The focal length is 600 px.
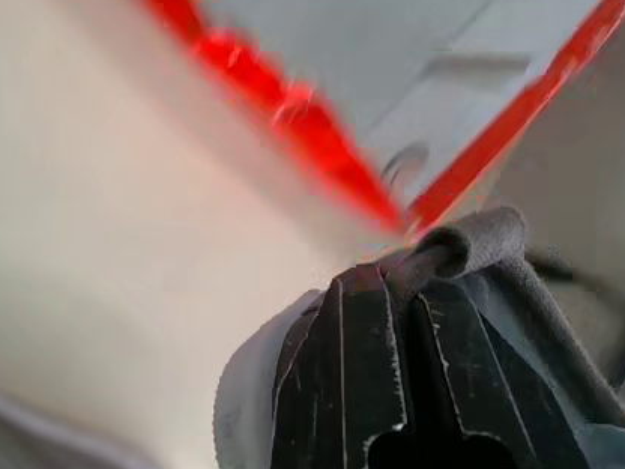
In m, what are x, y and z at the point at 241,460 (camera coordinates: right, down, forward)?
(-0.011, 0.034, 0.089)

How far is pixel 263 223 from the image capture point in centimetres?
24.1

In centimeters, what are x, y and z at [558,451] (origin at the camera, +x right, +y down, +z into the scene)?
(2.5, 2.2, 5.8)

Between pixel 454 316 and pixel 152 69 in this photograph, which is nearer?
pixel 454 316

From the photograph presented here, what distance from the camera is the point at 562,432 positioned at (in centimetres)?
6.1

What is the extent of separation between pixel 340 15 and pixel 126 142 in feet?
0.32

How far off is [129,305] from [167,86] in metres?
0.08

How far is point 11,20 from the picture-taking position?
202mm

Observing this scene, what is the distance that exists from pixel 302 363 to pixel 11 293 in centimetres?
17.6

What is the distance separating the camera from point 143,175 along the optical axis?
22.3cm

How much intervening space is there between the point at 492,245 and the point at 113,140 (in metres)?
0.16

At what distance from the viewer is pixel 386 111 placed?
0.821 ft

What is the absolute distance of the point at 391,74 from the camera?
0.25 metres

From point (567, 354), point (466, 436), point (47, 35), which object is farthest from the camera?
point (47, 35)

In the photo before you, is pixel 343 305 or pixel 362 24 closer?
pixel 343 305

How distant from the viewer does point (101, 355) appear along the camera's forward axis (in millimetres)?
225

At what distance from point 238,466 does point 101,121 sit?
6.31 inches

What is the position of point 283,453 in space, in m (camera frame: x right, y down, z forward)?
(-0.003, 0.023, 0.061)

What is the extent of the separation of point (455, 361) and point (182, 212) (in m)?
0.18

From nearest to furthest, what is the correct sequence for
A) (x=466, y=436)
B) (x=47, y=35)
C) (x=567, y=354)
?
(x=466, y=436) → (x=567, y=354) → (x=47, y=35)

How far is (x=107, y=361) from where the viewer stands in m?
0.23

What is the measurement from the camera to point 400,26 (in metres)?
0.25

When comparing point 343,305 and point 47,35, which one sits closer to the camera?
point 343,305
